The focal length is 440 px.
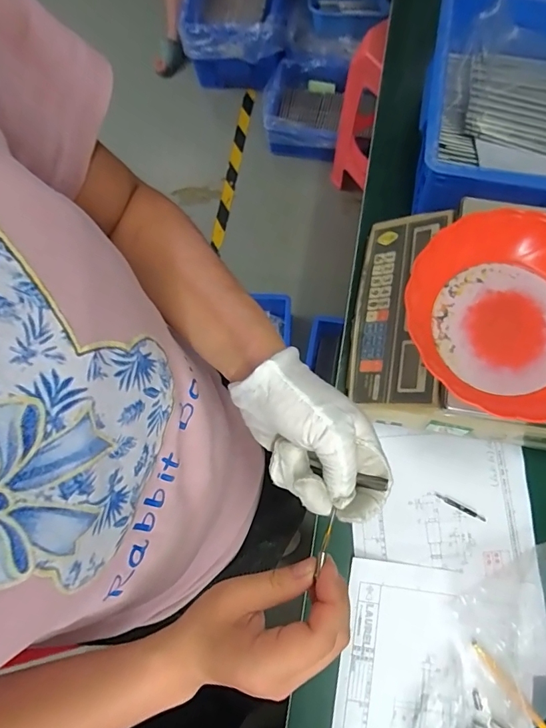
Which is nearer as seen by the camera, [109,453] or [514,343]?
[109,453]

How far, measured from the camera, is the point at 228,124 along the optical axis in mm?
1534

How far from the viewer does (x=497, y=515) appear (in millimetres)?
470

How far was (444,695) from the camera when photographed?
1.349ft

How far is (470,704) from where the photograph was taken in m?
0.402

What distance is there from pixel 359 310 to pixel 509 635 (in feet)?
1.335

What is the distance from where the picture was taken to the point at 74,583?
0.216 m

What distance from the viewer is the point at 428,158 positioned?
0.514 m

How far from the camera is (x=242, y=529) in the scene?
0.395 meters

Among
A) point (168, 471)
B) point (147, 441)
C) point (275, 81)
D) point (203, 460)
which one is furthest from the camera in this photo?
point (275, 81)

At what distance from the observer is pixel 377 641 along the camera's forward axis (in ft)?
1.439

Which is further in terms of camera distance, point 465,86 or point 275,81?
point 275,81

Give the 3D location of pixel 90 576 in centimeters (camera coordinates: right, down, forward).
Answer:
(-9.3, 11.2, 23.0)

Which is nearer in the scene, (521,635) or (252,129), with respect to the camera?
(521,635)

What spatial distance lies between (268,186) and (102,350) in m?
1.422

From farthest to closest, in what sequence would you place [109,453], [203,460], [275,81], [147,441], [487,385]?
[275,81] > [487,385] > [203,460] > [147,441] > [109,453]

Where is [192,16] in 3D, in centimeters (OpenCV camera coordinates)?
(-21.3, -97.2, 138.0)

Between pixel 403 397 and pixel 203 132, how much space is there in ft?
4.617

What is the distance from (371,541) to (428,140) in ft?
1.548

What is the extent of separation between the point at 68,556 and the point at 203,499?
148 millimetres

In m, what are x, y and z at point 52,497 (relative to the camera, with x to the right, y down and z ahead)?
(-0.096, 0.061, 0.201)

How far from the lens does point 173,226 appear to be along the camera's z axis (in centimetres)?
33.1
